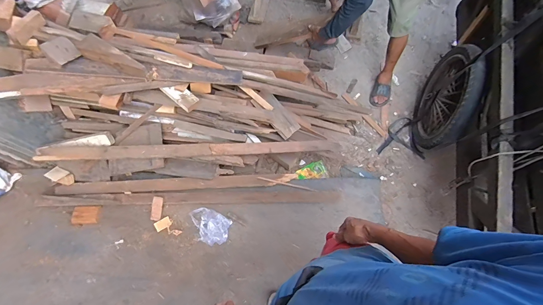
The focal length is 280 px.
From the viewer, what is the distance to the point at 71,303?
1.249m

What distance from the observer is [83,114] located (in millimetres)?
1446

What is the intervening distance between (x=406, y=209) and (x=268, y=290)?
82.3cm

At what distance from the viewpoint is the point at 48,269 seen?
129.3 cm

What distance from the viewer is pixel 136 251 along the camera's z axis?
134.1 cm

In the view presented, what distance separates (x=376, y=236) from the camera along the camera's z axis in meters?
0.634

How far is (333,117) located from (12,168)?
5.639 feet

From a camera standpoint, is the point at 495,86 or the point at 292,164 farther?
the point at 292,164

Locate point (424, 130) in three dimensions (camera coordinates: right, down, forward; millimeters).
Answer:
(870, -128, 1615)

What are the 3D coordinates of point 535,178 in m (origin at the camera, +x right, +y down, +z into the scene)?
(0.853, 0.083, 0.918)

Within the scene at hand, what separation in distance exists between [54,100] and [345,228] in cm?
147.7

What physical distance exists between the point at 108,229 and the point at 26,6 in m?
1.116

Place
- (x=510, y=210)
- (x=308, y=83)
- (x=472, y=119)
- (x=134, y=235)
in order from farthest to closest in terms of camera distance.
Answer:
(x=308, y=83) → (x=134, y=235) → (x=472, y=119) → (x=510, y=210)

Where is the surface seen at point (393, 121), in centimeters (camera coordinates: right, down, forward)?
(73.1, -18.5, 170.1)

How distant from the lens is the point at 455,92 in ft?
4.470

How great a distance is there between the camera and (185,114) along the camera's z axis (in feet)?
4.474

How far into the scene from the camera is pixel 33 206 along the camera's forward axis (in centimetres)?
139.8

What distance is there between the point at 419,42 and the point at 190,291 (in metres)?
2.076

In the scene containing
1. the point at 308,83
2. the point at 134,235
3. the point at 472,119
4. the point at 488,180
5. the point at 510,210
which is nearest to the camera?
the point at 510,210

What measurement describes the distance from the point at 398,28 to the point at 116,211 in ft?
5.354

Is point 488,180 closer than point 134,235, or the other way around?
point 488,180

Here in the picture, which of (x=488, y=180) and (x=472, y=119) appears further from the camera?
(x=472, y=119)

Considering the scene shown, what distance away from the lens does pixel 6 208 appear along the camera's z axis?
1.387 m
